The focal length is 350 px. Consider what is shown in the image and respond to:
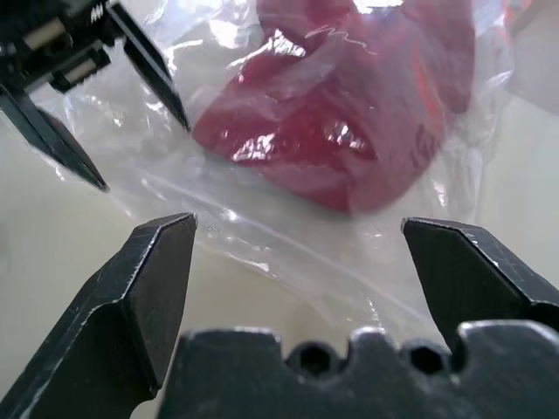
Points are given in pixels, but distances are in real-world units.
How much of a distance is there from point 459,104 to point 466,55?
0.04 m

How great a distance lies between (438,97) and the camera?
21.3 cm

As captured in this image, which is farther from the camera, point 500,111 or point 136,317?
point 500,111

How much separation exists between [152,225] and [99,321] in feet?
0.09

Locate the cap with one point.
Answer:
[349,105]

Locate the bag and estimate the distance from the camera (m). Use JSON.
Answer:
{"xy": [262, 253], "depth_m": 0.169}

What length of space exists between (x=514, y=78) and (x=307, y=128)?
142 mm

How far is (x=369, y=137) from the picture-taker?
7.41 inches

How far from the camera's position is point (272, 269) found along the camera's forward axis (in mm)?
163

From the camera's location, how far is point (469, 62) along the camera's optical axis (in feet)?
0.74

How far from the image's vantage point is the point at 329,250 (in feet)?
0.54

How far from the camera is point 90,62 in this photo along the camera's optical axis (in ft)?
0.58

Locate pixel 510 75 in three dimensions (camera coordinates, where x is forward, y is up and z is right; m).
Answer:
(0.219, 0.086, 0.152)

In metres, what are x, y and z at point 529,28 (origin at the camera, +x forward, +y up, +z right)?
(0.239, 0.127, 0.179)

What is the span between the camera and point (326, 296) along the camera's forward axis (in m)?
0.15

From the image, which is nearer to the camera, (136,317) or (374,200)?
(136,317)

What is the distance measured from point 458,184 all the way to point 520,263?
127mm

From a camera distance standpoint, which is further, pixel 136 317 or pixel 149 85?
pixel 149 85

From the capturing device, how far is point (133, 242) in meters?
0.07
